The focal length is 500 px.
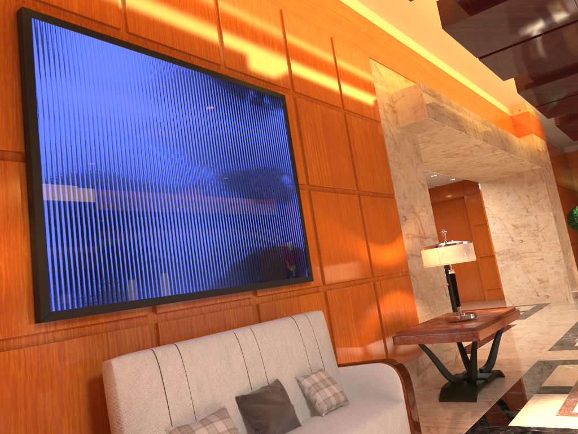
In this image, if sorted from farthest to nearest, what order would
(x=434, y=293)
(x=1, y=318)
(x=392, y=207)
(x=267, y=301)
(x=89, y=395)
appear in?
1. (x=434, y=293)
2. (x=392, y=207)
3. (x=267, y=301)
4. (x=89, y=395)
5. (x=1, y=318)

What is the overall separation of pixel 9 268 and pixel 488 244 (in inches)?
472

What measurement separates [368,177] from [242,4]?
6.54ft

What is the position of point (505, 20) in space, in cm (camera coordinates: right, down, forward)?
(207, -168, 478)

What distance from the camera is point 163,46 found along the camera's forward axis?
3.11 m

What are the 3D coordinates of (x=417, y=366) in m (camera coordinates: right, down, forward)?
(1.25, 1.65, 4.88)

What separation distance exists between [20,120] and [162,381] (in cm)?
134

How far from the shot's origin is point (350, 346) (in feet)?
13.0

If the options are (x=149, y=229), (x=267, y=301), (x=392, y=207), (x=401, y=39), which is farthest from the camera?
(x=401, y=39)

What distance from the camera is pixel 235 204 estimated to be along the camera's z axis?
319 cm

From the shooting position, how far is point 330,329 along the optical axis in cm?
383

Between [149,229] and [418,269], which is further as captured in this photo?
[418,269]

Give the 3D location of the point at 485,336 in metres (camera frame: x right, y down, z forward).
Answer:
(1.53, 1.08, 3.89)

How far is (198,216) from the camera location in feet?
9.58

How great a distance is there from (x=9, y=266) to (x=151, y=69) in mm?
1349

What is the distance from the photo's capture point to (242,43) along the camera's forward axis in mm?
3725

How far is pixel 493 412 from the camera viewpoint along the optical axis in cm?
367

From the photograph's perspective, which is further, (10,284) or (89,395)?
(89,395)

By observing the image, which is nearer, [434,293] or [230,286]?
[230,286]

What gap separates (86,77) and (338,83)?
280cm

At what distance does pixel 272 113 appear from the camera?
3743mm

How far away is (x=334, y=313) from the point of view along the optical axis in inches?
153

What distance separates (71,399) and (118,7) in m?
2.08
